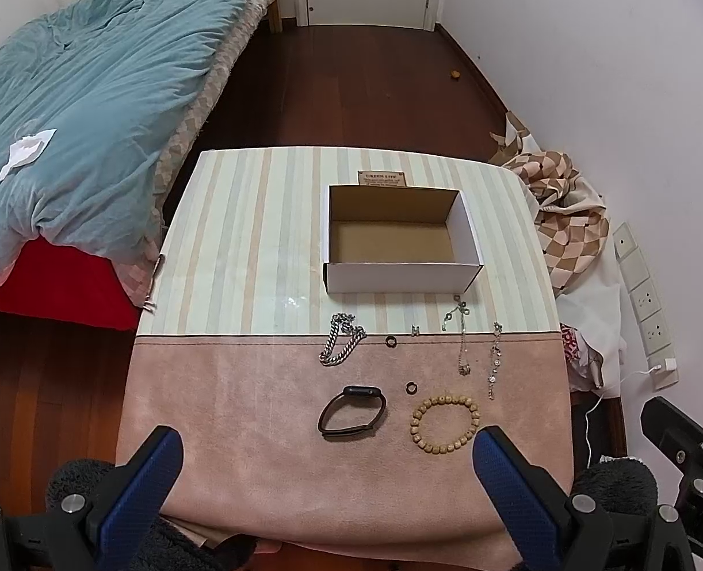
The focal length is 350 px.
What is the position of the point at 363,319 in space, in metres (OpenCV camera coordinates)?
(0.015, 0.041, 0.423)

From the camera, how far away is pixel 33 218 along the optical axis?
0.354 m

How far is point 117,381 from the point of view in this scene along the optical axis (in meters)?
0.774

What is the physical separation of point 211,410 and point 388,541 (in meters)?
0.249

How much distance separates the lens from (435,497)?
324 mm

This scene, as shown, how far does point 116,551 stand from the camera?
2.01 inches

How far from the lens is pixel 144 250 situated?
1.673ft

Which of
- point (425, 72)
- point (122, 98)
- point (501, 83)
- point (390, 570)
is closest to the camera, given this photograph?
point (122, 98)

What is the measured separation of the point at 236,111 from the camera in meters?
1.360

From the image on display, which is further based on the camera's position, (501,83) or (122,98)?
(501,83)

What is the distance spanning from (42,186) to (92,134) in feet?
0.370

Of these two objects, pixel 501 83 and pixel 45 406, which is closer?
pixel 45 406

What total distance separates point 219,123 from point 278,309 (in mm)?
1234

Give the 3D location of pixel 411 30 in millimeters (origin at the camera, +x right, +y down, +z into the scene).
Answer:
(451, -1805, 1980)

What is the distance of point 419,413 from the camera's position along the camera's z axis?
1.200ft

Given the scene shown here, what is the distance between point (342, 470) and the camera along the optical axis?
336 mm

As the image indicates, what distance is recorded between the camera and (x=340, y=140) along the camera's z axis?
1268mm

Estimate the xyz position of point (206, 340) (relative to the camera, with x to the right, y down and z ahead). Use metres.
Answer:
(-0.175, 0.065, 0.399)

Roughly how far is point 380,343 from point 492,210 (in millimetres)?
295

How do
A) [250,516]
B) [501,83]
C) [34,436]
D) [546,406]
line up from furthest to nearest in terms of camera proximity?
[501,83]
[34,436]
[546,406]
[250,516]

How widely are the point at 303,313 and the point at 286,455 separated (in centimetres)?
16.9

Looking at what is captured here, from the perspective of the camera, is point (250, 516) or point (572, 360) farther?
point (572, 360)

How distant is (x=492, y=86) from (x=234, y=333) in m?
1.712
